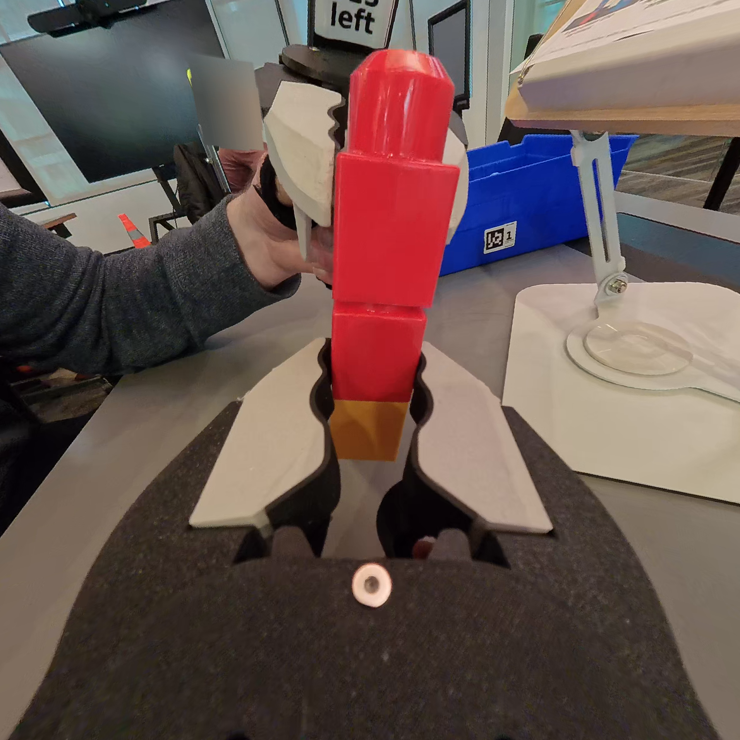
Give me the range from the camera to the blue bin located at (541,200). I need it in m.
0.360
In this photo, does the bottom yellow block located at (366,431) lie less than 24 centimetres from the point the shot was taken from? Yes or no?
yes
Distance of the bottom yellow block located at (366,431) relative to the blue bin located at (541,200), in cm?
37.7
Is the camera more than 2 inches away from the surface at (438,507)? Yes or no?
yes
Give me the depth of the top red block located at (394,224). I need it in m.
0.084
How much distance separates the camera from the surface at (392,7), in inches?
6.3
